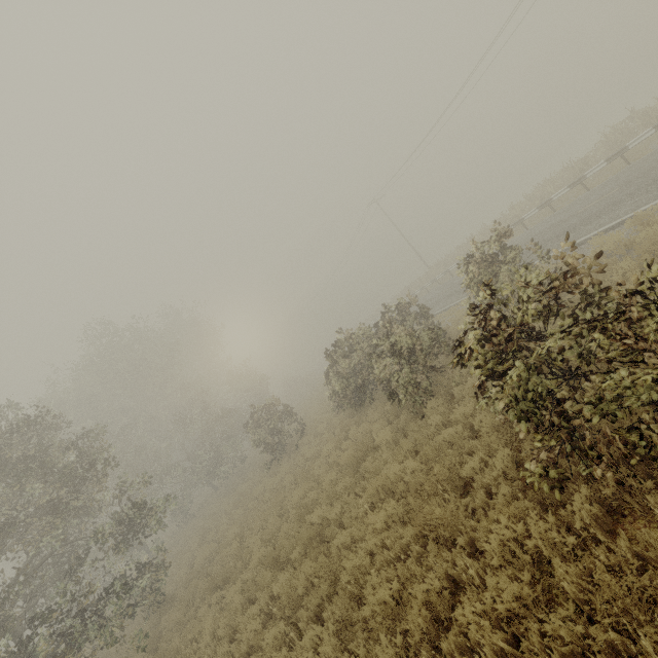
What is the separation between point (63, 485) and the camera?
34.5 feet

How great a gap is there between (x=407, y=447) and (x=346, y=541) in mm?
2606

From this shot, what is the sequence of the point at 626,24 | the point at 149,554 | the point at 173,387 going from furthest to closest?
the point at 626,24
the point at 173,387
the point at 149,554

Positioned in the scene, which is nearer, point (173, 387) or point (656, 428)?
point (656, 428)

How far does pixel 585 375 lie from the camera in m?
4.72

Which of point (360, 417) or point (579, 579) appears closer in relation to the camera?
point (579, 579)

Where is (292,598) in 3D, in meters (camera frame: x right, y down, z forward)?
(-0.78, 5.80, 7.07)

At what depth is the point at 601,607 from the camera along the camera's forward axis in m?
3.11

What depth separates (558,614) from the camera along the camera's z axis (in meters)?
3.49

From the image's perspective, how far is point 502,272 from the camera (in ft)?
31.3

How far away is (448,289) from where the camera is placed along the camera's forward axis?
2427 centimetres

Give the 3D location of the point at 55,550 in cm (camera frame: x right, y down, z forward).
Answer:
(-943, 763, 1133)

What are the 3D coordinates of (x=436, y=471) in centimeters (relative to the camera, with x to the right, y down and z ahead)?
(209, 277, 640)

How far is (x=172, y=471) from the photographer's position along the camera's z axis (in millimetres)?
23984

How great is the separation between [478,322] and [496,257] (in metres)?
6.85

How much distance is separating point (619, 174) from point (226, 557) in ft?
78.1

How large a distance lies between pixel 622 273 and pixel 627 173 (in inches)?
391

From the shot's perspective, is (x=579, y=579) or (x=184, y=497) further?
(x=184, y=497)

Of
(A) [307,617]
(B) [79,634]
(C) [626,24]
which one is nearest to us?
(A) [307,617]

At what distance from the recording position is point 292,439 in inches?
899

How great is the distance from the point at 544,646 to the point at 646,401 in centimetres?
278

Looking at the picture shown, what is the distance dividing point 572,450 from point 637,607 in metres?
2.53

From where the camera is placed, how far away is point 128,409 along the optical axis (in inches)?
1048
